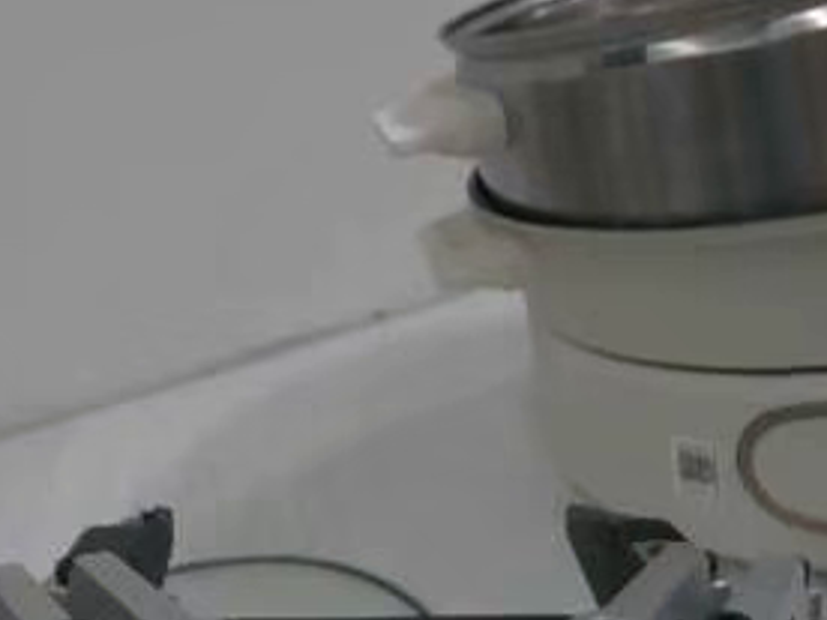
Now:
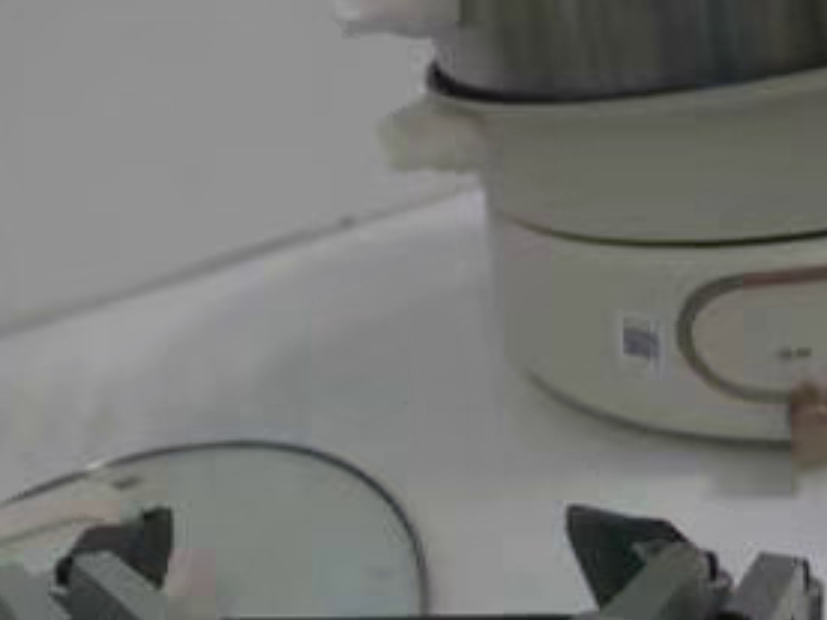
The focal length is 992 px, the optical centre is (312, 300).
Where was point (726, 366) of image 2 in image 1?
[788, 497]
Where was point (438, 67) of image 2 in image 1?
[481, 179]
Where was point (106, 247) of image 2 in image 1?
[138, 343]
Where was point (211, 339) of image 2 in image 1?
[245, 443]
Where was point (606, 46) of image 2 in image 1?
[658, 175]
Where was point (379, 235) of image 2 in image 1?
[412, 332]
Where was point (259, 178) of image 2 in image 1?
[291, 274]
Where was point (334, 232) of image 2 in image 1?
[366, 328]
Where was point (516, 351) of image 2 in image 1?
[563, 469]
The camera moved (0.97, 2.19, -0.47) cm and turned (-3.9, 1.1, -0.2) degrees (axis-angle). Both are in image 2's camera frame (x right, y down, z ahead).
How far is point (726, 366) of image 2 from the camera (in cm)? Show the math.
In image 1: (788, 497)
Lens distortion: small
Without the rotation = (788, 497) rotated by (3.9, -1.1, 0.2) degrees = (759, 428)
Shift in y = 428 - 366 = 62 px
Pixels from centre = 428 - 300 = 128 px
Depth = (focal length * move down - pixels from centre * move ahead) / shift = (992 * 2.19 - 128 * (-0.47)) / 62 = (2172.48 - (-60.16)) / 62 = 2232.64 / 62 = 36.0 cm
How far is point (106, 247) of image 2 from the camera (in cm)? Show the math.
In image 1: (138, 343)
Lens distortion: small
Without the rotation = (138, 343) rotated by (3.9, -1.1, 0.2) degrees = (118, 275)
Shift in y = 275 - 247 = 28 px
Pixels from centre = 275 - 300 = -25 px
Depth = (focal length * move down - pixels from centre * move ahead) / shift = (992 * 2.19 - (-25) * (-0.47)) / 28 = (2172.48 - 11.75) / 28 = 2160.73 / 28 = 77.2 cm
